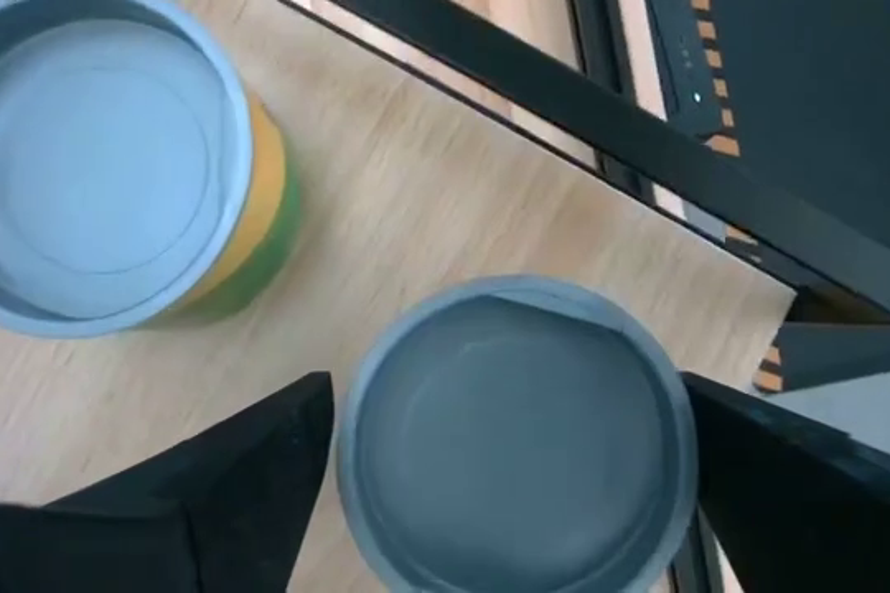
Which way should a virtual pan shift the view, right or left, so that the yellow-and-green can at x=81, y=157 drifts toward the centre?
left
If the camera were pointing due south, would the grey-topped can at x=515, y=432 be west or east of the yellow-and-green can at x=81, y=157?
west
